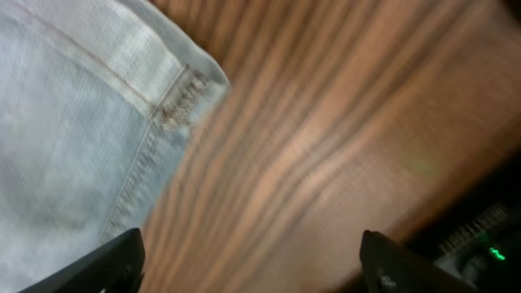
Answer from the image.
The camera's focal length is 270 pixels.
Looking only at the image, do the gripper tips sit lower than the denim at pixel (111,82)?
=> yes
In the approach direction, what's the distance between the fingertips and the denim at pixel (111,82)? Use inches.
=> 1.8 inches
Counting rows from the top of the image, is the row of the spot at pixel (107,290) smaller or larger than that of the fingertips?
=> larger
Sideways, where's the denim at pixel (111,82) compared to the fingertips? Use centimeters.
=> left by 6.5 centimeters
